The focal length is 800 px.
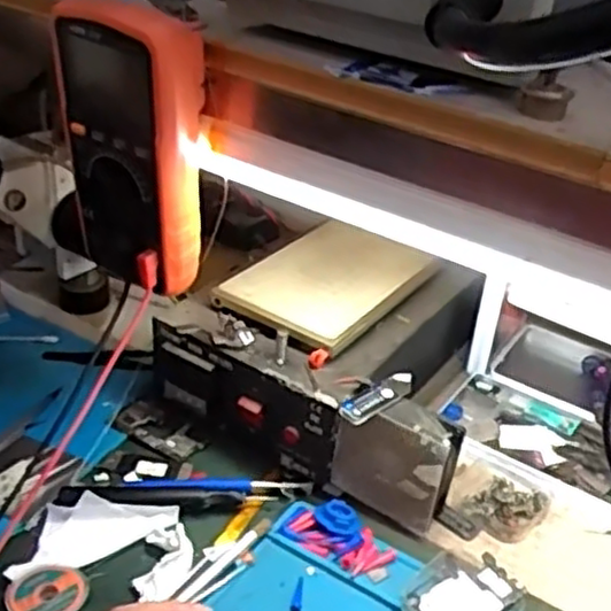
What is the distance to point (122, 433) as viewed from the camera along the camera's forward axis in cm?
62.3

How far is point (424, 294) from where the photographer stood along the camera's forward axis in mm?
660

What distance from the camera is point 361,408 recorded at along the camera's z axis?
1.714ft

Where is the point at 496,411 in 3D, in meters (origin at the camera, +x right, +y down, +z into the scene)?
(0.166, 0.092, 0.691)

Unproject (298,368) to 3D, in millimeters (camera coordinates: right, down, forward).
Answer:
(-5, 45, 575)

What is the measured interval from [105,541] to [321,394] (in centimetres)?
17.1

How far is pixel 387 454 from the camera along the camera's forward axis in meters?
0.554

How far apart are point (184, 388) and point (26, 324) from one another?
197mm

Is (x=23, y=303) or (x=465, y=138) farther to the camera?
(x=23, y=303)

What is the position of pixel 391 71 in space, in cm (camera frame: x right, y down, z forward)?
(4.8, -13.0, 44.8)

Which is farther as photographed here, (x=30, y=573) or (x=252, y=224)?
(x=252, y=224)

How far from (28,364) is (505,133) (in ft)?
1.497

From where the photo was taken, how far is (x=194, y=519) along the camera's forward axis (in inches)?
21.62

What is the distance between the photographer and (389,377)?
56.2cm

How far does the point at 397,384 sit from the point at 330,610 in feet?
0.506

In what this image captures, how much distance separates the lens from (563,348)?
2.566ft

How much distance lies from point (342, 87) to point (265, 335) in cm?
21.4

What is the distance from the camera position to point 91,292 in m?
0.724

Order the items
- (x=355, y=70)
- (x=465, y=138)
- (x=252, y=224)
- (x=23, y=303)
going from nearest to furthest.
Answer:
1. (x=465, y=138)
2. (x=355, y=70)
3. (x=23, y=303)
4. (x=252, y=224)

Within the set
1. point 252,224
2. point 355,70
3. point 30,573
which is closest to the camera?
point 355,70

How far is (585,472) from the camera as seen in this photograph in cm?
62.4

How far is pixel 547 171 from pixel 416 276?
0.883 ft
